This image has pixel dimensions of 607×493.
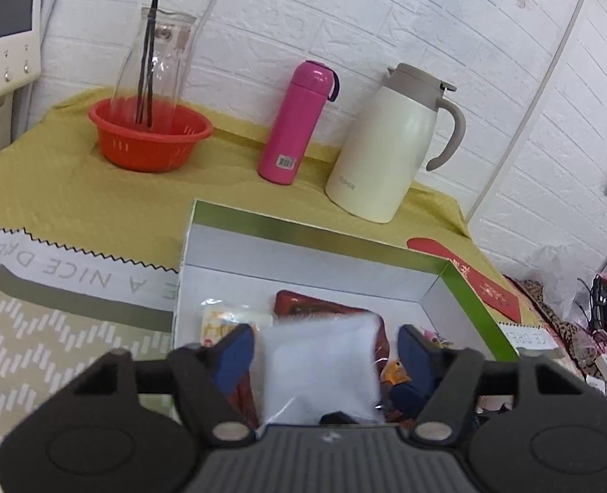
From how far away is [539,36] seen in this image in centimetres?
49.8

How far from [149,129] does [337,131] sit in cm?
32.5

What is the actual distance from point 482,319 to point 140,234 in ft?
1.136

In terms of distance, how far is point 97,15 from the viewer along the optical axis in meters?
0.394

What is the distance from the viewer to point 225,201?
17.19 inches

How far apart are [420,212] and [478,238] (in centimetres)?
22.8

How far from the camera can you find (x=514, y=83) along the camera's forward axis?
1.842 feet

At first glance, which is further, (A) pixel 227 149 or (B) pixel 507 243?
(B) pixel 507 243

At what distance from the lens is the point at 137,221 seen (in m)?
0.327

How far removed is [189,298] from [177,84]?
0.999ft

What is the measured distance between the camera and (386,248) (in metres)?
0.333

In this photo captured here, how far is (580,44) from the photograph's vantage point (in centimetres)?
49.9

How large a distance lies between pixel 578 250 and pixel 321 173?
94.7 cm

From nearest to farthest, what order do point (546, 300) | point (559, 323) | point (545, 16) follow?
1. point (545, 16)
2. point (559, 323)
3. point (546, 300)

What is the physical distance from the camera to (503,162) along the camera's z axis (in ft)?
2.181

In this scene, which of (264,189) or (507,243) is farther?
(507,243)

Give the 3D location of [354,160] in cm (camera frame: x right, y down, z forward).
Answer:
(7.9, -13.7, 53.1)

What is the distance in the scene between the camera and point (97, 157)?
39.3 cm

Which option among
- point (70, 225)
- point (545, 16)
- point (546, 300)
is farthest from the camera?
point (546, 300)

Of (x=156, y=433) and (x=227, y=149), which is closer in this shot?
(x=156, y=433)

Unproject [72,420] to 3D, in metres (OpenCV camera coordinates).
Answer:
(-0.050, 0.036, 0.054)

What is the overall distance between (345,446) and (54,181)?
1.356ft

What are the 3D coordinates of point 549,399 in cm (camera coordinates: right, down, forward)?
(5.5, 3.5, 5.8)
